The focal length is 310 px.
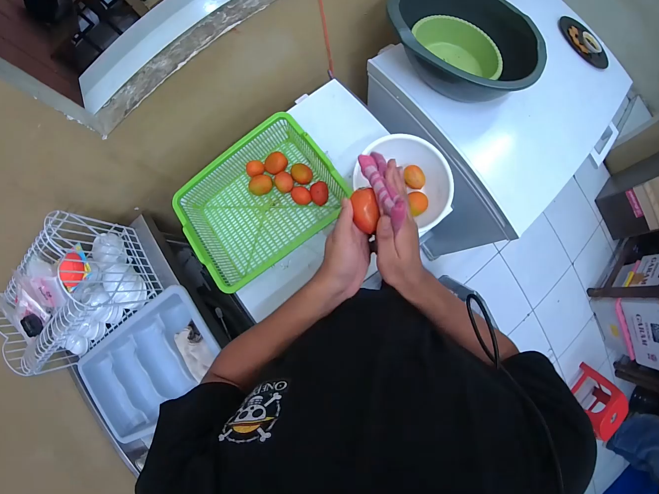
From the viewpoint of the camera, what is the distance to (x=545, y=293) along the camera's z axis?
4.366 ft

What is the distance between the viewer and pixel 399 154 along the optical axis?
0.63 meters

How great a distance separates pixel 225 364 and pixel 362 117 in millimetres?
600

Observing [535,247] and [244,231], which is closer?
[244,231]

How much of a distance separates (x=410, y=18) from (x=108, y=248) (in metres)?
0.94

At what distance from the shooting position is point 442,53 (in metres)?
0.63

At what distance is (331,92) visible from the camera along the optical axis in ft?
2.27

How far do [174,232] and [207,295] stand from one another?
0.784 ft

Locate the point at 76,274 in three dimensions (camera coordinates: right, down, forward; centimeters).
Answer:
(-48.8, 5.7, 43.9)

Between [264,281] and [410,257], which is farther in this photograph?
[264,281]

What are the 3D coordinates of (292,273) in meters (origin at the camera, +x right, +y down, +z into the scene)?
(-0.084, 0.060, 0.694)

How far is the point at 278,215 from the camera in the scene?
69.3cm

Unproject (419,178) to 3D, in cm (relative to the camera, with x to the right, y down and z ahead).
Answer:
(19.8, -14.6, 63.7)

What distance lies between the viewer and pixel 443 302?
402 millimetres

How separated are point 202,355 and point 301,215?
1.289ft

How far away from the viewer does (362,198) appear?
0.39 metres

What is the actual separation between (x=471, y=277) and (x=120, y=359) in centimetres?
145.0

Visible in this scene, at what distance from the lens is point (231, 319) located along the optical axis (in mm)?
884

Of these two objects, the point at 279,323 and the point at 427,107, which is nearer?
the point at 279,323

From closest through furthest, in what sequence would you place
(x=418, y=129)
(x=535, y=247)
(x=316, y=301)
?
1. (x=316, y=301)
2. (x=418, y=129)
3. (x=535, y=247)

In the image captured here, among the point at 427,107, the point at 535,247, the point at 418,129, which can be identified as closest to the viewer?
the point at 427,107

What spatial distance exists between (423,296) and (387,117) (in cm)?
62.0

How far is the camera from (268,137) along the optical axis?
2.189ft
